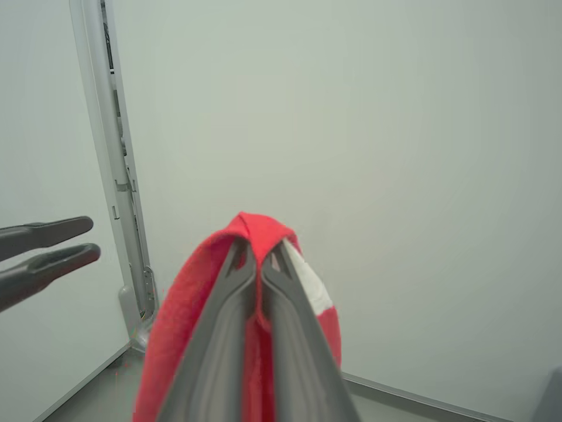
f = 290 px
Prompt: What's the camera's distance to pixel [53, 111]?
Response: approximately 54.7 cm

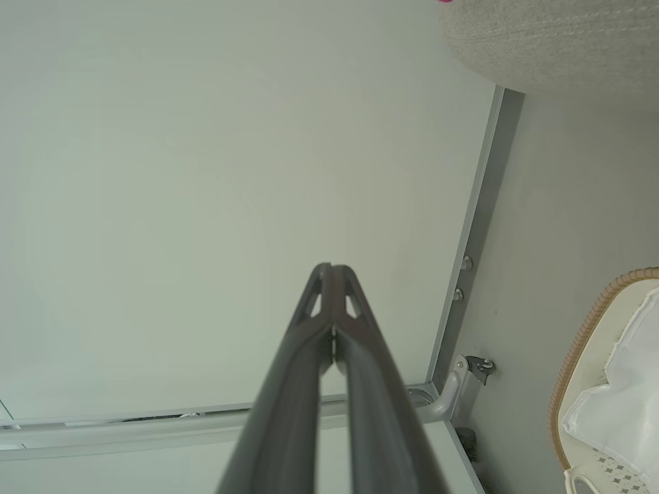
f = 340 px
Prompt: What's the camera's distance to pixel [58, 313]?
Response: approximately 70.4 cm

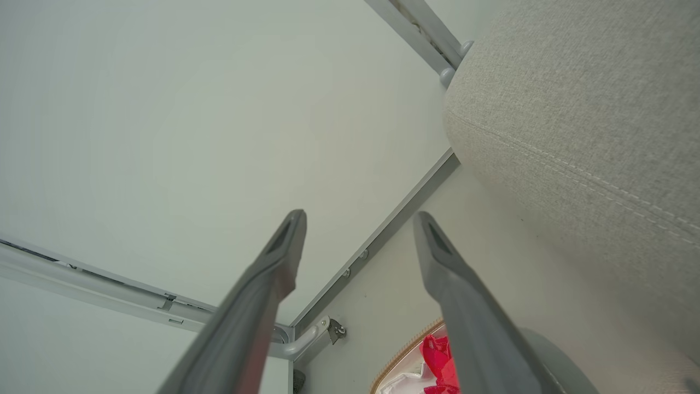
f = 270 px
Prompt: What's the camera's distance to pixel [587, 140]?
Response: approximately 19.3 cm

